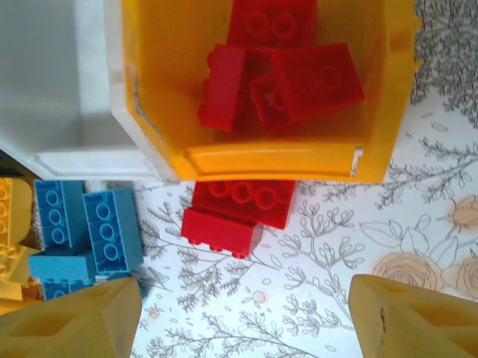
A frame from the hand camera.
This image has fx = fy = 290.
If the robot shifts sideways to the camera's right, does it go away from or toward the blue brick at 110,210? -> Away from
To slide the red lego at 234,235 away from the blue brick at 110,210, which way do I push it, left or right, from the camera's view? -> Right
